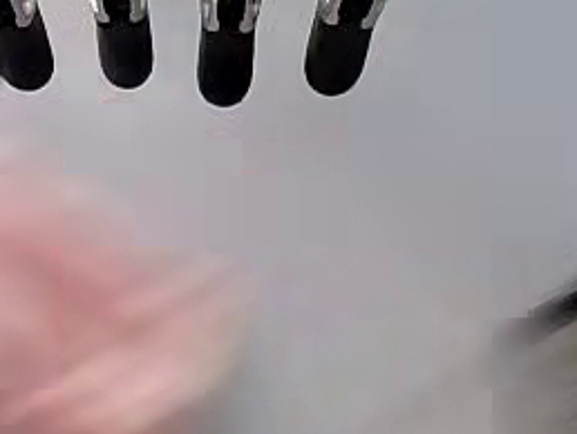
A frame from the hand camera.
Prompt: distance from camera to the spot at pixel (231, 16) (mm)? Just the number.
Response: 166

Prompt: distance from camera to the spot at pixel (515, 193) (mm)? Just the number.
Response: 1177

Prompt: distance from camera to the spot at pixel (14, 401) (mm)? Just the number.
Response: 541

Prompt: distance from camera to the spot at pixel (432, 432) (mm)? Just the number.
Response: 939

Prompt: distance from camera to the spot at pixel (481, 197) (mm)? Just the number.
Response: 1190

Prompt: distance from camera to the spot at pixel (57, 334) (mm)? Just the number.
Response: 569

